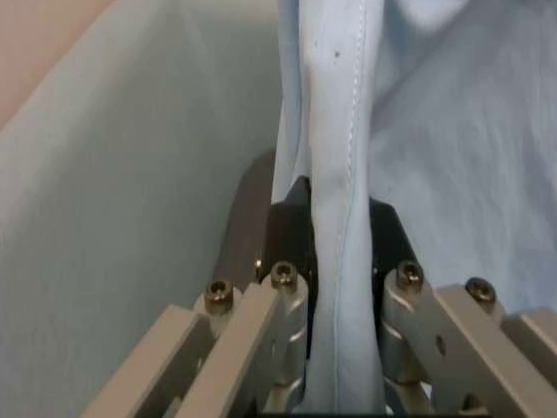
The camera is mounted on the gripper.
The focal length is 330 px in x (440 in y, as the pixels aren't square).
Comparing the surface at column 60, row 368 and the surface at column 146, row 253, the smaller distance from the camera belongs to the surface at column 60, row 368.
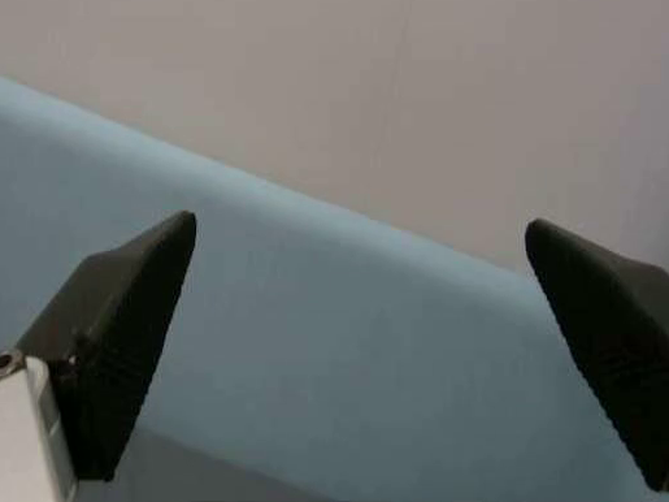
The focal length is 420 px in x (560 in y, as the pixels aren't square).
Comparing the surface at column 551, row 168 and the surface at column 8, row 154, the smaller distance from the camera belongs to the surface at column 8, row 154.
